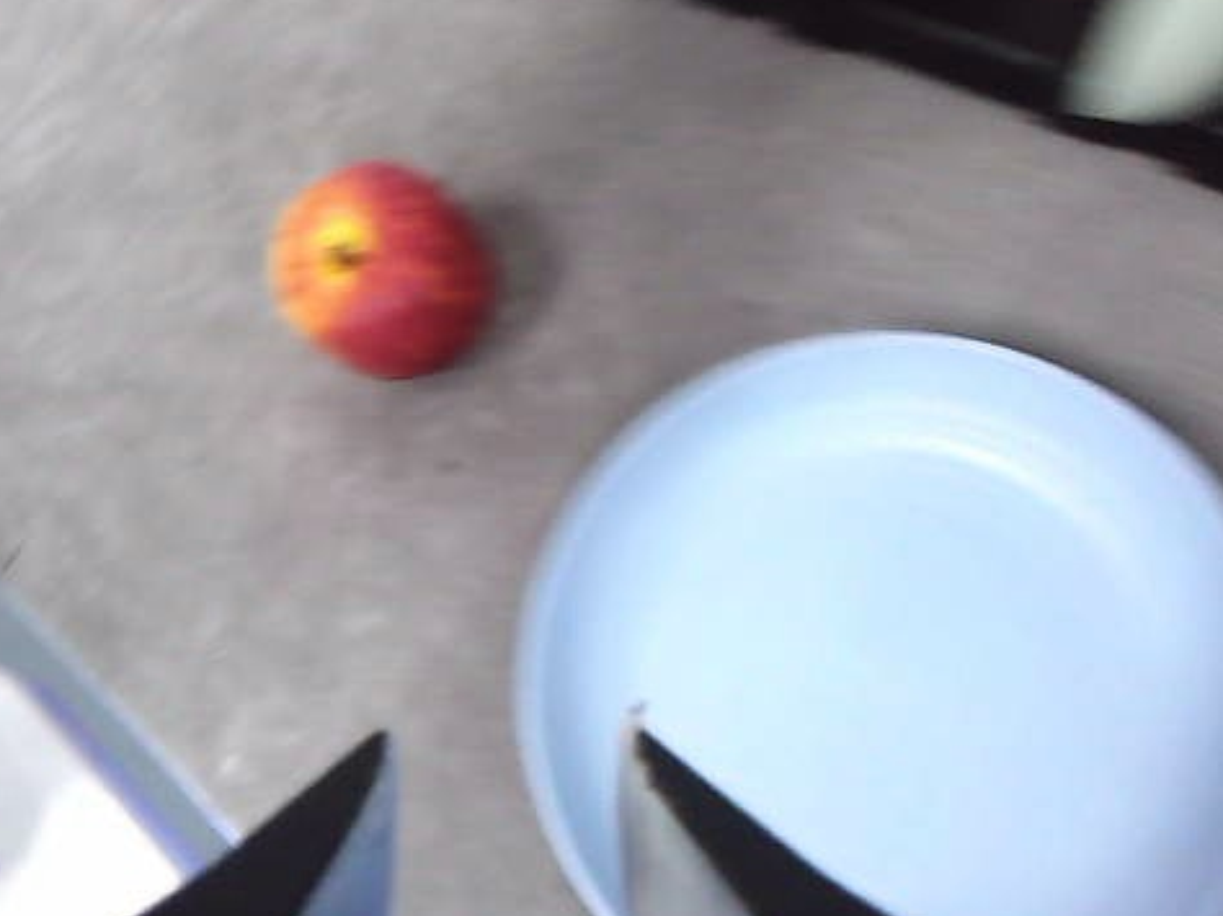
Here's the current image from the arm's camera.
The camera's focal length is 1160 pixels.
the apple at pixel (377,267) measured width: 8cm
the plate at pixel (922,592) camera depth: 33cm
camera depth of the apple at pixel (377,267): 38cm
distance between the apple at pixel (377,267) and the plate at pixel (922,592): 20cm
